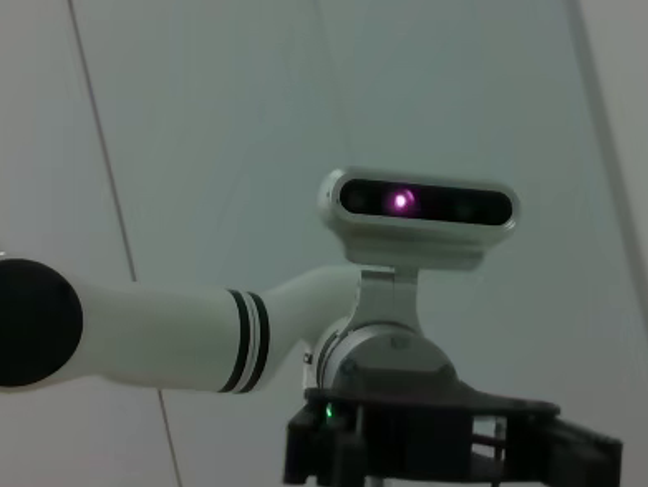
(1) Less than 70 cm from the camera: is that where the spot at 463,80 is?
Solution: no
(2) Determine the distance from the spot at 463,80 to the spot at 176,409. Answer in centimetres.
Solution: Approximately 67.1 cm.
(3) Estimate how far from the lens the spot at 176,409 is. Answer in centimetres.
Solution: I'd estimate 157.3 cm.
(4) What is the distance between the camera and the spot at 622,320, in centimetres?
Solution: About 146.2 cm from the camera.
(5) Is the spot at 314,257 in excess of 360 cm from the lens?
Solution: no
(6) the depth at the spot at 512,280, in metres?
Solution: The depth is 1.490 m.
